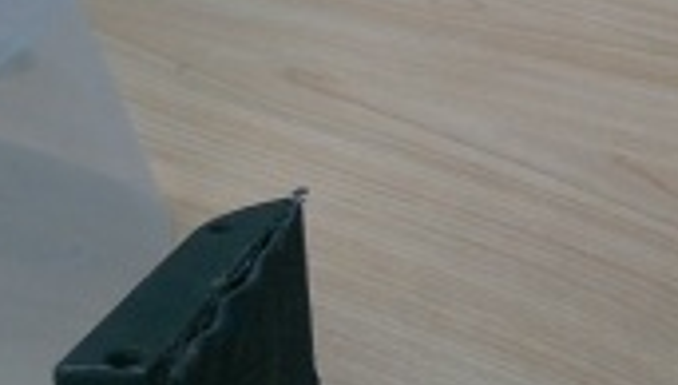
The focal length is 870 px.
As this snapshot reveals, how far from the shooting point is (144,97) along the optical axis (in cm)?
30.8

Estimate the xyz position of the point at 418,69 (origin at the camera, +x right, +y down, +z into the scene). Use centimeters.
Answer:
(2.8, -4.2, 29.8)

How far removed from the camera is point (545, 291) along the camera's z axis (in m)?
0.231

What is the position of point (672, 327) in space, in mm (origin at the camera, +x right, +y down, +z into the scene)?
(88, 36, 217)

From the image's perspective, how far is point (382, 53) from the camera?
1.002ft

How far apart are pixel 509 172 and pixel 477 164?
10 mm

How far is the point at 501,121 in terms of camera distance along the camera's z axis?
0.276 metres

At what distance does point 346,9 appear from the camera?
0.324 metres

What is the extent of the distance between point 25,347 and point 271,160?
0.087 meters

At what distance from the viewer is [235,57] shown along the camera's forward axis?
315mm

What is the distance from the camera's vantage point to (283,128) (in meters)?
0.288

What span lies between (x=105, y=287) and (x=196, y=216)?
3.6cm

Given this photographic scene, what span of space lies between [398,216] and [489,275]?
3.5cm

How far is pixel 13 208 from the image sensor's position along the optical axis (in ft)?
0.695

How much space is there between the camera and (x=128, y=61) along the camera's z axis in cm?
32.2

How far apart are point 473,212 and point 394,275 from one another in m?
0.031

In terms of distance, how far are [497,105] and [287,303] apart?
0.198 meters

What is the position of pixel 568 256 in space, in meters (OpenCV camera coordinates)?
(0.065, 0.018, 0.237)
